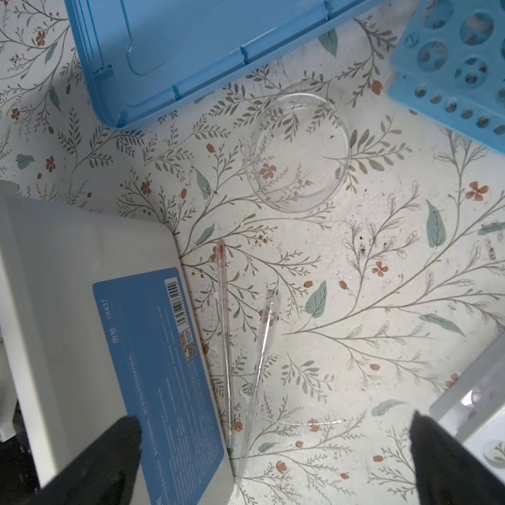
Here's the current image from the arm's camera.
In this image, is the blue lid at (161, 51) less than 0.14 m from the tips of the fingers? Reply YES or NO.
NO.
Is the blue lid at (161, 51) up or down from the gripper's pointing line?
Up.
